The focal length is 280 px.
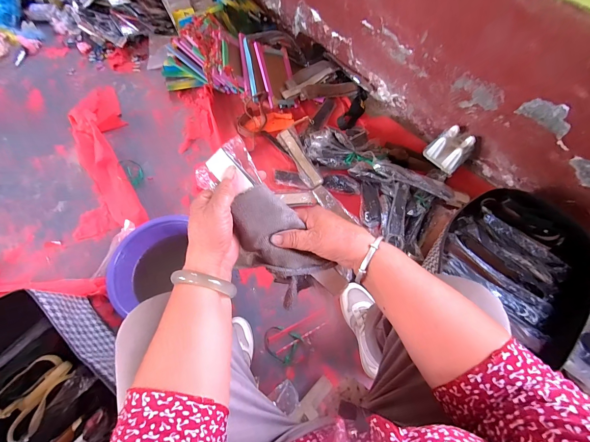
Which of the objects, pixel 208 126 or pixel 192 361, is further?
pixel 208 126

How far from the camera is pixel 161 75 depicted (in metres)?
1.171

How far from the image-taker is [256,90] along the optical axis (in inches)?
39.90

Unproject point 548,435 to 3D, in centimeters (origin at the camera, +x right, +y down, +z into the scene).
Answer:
(19.3, 16.4, 21.3)

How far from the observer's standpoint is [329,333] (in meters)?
0.777

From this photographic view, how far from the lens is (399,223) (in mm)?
894

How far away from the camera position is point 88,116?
39.84 inches

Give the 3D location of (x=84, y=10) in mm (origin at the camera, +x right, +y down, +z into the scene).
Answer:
(-870, -874, 1156)

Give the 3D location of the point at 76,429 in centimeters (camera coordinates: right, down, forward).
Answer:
(-49.0, 46.8, 62.8)

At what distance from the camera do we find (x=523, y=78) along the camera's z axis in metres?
0.767

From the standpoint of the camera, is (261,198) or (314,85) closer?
(261,198)

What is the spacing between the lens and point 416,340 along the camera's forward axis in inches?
12.00

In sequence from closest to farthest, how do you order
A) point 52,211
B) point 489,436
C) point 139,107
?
point 489,436
point 52,211
point 139,107

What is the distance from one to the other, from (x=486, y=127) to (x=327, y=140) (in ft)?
1.742

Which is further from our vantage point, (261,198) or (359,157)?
(359,157)

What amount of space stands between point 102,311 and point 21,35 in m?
1.321

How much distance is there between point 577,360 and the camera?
0.675m

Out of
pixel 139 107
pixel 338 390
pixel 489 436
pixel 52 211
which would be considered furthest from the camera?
pixel 139 107

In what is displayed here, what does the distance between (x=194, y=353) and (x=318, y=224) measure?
0.189m

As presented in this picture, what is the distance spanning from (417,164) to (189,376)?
100.5 cm

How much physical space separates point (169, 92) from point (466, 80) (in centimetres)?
107.6

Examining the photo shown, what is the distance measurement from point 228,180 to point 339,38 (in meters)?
1.089

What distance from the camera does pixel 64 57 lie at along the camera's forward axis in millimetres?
1193
